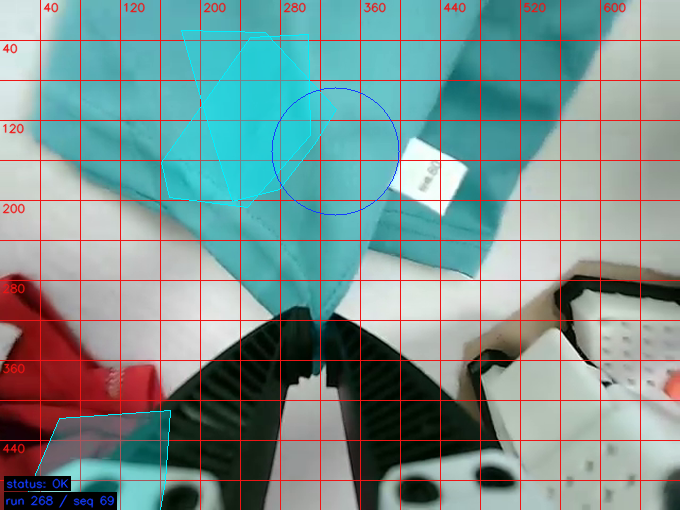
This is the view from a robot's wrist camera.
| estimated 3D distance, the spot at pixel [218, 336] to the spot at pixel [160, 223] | 5.8 cm |
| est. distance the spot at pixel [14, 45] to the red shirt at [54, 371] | 12.5 cm |
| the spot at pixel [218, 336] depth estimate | 21.7 cm |
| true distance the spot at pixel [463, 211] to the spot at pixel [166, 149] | 11.7 cm |
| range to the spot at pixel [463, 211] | 19.6 cm |
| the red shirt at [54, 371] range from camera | 20.0 cm |
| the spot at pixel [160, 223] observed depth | 19.0 cm |
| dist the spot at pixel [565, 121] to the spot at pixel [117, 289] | 19.3 cm |
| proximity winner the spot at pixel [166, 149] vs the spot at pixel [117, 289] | the spot at pixel [166, 149] |
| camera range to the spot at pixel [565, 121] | 18.5 cm |
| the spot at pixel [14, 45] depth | 15.8 cm |
